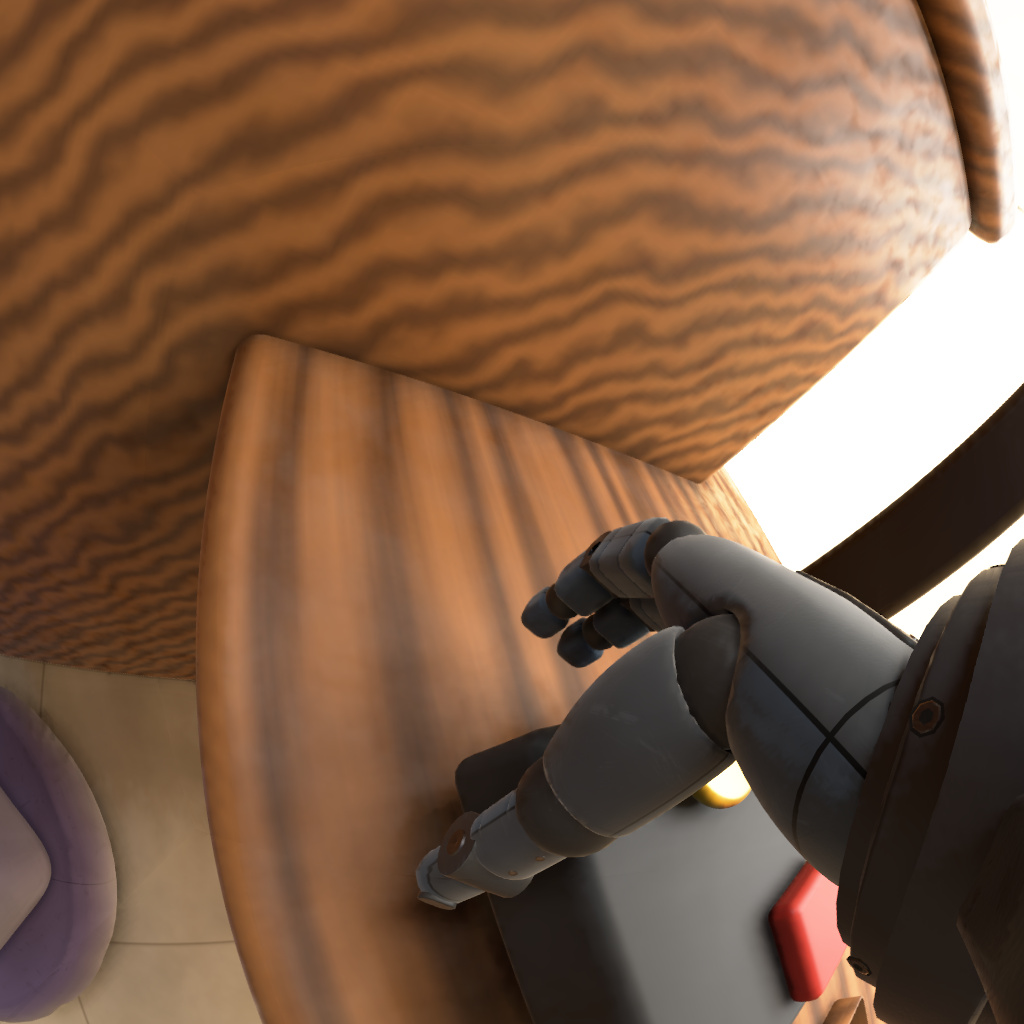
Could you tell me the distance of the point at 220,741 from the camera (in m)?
0.12

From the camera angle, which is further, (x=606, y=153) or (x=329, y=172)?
(x=606, y=153)

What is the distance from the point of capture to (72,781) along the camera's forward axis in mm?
375

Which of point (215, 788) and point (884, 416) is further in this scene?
point (884, 416)

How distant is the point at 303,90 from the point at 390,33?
49 millimetres

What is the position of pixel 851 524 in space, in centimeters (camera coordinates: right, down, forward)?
(150.7, 5.5, 170.3)

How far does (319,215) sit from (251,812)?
0.876 feet

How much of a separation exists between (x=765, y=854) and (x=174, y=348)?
395mm

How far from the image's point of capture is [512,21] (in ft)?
0.44

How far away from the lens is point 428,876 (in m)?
0.09

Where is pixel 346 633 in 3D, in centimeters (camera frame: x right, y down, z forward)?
(-6.6, 4.8, 17.4)

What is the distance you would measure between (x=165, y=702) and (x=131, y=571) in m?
0.46

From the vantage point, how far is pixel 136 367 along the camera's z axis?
0.733 feet

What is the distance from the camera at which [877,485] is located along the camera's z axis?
63.86 inches

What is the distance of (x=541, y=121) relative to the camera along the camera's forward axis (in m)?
0.19

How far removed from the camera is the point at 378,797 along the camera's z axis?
0.460 ft

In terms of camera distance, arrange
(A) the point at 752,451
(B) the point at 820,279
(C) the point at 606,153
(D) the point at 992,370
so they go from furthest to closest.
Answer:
(A) the point at 752,451 > (D) the point at 992,370 > (B) the point at 820,279 > (C) the point at 606,153

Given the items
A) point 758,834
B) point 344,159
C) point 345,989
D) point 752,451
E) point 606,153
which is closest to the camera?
point 345,989

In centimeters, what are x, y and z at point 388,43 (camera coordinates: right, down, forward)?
(-5.7, -21.5, 13.3)

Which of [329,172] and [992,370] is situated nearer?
[329,172]

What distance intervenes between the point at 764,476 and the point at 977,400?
1.15m

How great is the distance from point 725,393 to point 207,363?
1.444 ft

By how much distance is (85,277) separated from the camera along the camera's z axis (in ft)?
0.53
